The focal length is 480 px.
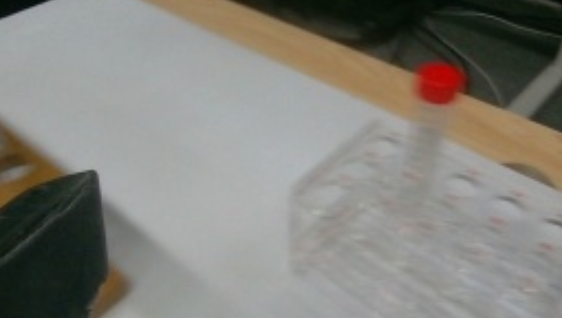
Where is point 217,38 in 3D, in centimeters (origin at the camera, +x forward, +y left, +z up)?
(51.1, 6.7, 12.7)

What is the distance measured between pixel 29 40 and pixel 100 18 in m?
0.08

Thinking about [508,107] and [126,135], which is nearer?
[126,135]

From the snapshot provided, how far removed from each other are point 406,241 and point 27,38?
0.47m

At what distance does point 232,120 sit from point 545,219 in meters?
0.25

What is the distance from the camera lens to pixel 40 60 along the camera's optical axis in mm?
484

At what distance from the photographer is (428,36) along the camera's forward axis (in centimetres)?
177.9

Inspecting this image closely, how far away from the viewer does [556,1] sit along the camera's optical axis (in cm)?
191.9

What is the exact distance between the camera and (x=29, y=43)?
1.673 ft

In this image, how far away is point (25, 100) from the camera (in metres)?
0.43

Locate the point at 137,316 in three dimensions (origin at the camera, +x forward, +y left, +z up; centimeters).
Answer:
(27.3, 8.1, -9.0)

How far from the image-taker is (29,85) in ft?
1.48

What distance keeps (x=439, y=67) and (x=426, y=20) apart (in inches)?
69.85

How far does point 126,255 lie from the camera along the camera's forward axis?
30.5 centimetres

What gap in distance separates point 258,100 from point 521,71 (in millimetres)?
1448

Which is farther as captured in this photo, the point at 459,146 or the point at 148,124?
the point at 148,124

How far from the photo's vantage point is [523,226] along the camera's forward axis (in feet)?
0.74

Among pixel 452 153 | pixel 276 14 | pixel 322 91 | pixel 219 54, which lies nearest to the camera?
pixel 452 153

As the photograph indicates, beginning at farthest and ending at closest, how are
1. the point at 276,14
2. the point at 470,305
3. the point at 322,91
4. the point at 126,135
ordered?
the point at 276,14 > the point at 322,91 > the point at 126,135 > the point at 470,305

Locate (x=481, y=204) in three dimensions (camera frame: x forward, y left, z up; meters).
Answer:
(0.238, -0.101, -0.023)

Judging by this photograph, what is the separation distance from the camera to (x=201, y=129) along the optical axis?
1.305ft
